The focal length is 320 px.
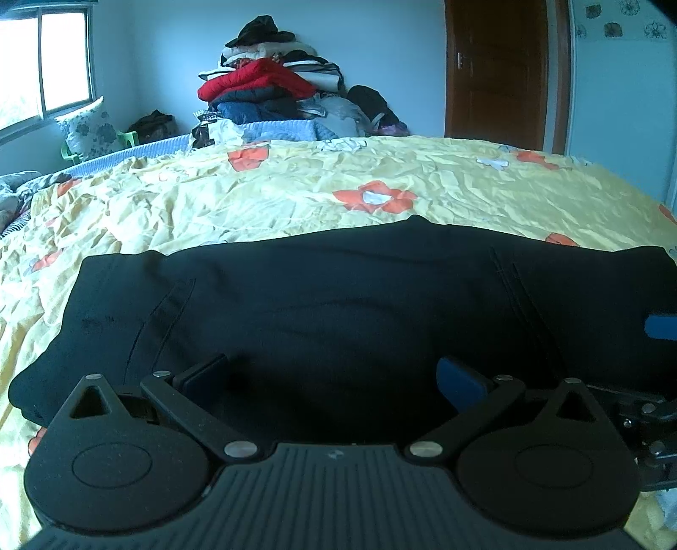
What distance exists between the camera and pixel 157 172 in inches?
21.42

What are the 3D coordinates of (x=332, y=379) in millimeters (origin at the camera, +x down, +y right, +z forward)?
(45, -2, 145)

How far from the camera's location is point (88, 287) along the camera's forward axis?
0.621 ft

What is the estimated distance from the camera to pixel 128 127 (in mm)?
1984

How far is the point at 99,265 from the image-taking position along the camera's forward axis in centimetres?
20.5

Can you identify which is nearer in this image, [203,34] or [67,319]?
[67,319]

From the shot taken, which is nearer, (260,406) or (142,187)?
(260,406)

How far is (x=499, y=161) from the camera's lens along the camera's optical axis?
1.582ft

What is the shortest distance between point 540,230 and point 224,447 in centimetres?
33.6

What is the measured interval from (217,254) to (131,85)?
299.1cm

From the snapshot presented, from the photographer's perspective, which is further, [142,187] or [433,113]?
[433,113]

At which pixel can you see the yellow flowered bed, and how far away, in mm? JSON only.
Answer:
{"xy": [254, 191], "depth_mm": 388}

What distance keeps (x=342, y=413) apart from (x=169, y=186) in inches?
18.22

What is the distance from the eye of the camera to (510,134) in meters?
2.065

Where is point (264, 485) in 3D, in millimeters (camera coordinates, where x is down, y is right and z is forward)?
(37, -13, 49)

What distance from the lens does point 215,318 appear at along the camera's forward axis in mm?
178

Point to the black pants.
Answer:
[360, 296]

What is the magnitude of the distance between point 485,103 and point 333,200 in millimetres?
2382

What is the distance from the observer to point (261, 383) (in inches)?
5.66
